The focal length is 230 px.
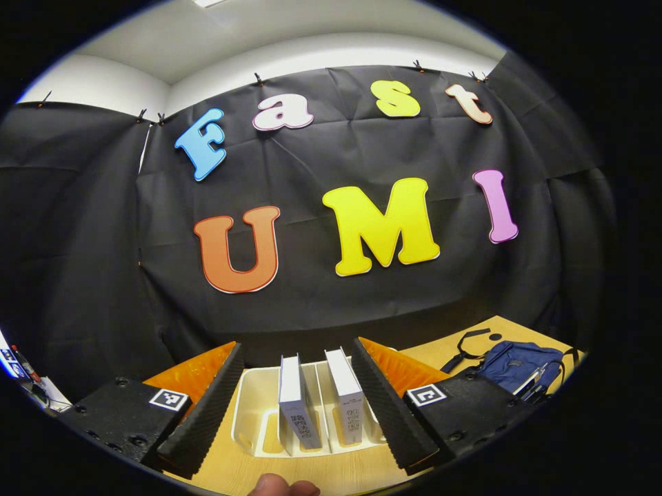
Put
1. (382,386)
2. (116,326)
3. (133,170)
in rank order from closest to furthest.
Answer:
1. (382,386)
2. (116,326)
3. (133,170)

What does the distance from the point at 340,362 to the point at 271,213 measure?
456mm

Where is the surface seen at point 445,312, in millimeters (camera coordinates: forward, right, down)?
(602, 370, 224)

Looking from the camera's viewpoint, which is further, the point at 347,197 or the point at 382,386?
the point at 347,197

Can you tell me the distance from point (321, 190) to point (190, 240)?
1.412 feet

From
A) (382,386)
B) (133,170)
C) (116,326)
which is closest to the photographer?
(382,386)

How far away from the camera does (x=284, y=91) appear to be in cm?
59.1

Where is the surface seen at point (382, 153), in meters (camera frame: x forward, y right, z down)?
(0.579, 0.160, -0.310)

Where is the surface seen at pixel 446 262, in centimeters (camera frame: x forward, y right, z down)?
(58.0, 34.2, 4.5)

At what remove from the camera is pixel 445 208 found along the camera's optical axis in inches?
22.48

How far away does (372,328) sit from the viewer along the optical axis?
23.50 inches

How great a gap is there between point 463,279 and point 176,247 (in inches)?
35.42

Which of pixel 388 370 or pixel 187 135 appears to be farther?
pixel 187 135

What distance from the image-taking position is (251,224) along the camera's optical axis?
578mm

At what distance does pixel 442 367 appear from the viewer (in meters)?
0.475

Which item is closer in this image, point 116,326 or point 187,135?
point 116,326

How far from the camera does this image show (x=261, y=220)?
0.578m

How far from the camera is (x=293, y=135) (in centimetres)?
57.9

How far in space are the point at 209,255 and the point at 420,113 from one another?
872mm

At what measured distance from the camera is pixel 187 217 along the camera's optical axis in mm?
572

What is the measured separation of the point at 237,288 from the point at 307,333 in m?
0.253

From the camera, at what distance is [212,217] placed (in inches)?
22.72

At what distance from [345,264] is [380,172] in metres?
0.310
